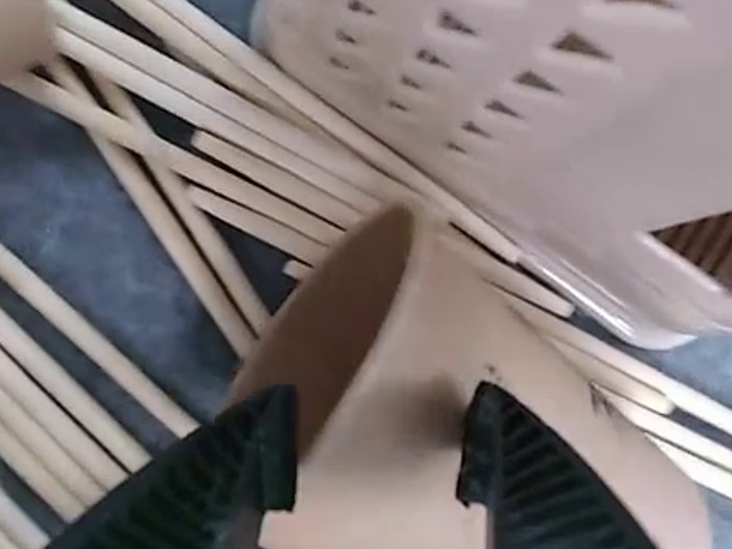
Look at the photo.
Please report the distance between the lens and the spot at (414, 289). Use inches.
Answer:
5.4 in from the camera.
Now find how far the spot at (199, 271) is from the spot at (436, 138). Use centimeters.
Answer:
My estimate is 6.6 cm.
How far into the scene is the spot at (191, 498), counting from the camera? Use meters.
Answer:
Around 0.100 m.
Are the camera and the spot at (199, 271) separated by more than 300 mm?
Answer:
no
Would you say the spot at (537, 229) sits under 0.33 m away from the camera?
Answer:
yes
